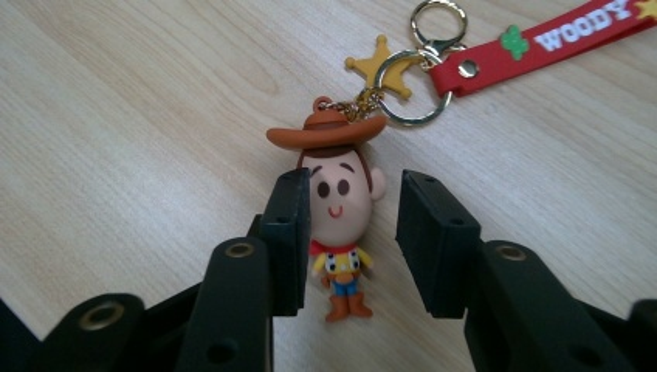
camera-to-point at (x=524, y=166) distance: 13 centimeters
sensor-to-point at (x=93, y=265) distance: 13 centimeters
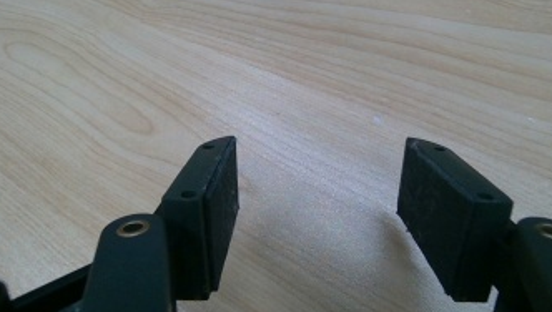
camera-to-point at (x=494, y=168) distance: 12 centimeters
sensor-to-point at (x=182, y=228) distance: 7 centimeters
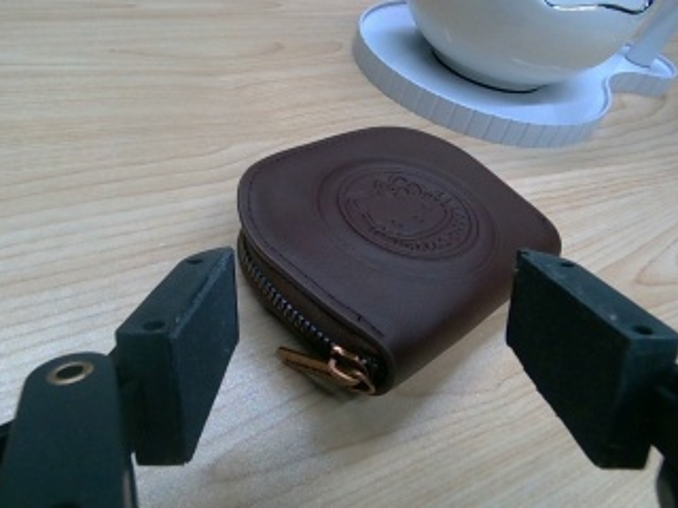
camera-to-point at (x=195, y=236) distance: 17 centimeters
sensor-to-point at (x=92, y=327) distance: 14 centimeters
